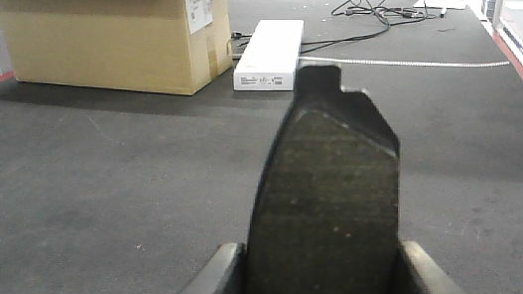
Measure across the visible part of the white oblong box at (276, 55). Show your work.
Physical size ≈ 14.0 cm
Endpoints: (242, 55), (299, 55)
Size in pixels = 299 - 242 = 57 px
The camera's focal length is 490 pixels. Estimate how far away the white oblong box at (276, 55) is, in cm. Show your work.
Depth = focal length * physical size / size in pixels = 490 * 14.0 / 57 = 120.4 cm
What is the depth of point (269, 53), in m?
1.234
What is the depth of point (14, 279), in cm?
55.5
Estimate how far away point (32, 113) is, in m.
1.007
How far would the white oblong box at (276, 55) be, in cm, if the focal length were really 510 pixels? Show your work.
Depth = focal length * physical size / size in pixels = 510 * 14.0 / 57 = 125.3 cm
